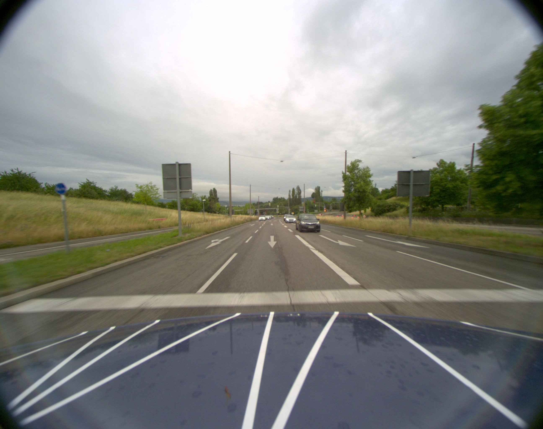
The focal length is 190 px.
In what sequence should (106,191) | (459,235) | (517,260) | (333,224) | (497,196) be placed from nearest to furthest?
(517,260)
(497,196)
(459,235)
(333,224)
(106,191)

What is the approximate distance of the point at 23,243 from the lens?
9112 millimetres

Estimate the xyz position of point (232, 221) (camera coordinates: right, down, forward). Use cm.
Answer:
(-584, 75, 2772)

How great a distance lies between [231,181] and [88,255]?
82.3 ft

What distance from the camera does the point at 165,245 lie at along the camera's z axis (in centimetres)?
964

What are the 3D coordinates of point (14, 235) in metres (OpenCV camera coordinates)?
(-12.85, 0.95, 9.50)

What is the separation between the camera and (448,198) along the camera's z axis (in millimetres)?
34416

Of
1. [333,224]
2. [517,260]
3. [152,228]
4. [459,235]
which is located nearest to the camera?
[517,260]

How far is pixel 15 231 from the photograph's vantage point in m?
9.77

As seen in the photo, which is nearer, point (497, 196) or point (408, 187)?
point (497, 196)

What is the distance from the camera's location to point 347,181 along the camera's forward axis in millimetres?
23691

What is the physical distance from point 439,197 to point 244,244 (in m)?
40.5

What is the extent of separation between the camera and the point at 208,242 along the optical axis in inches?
459

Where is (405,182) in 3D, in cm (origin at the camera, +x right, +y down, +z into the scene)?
(931, -235, 1340)

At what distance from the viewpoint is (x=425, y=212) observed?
39264mm

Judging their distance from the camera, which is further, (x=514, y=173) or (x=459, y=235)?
(x=459, y=235)

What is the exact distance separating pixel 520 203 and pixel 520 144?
2.41 metres

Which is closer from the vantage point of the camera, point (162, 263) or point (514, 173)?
point (162, 263)

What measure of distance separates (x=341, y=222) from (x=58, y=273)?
24292 millimetres

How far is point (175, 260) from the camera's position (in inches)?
285

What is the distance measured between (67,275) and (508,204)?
16021 millimetres

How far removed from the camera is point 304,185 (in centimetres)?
6424

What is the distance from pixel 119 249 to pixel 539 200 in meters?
18.4
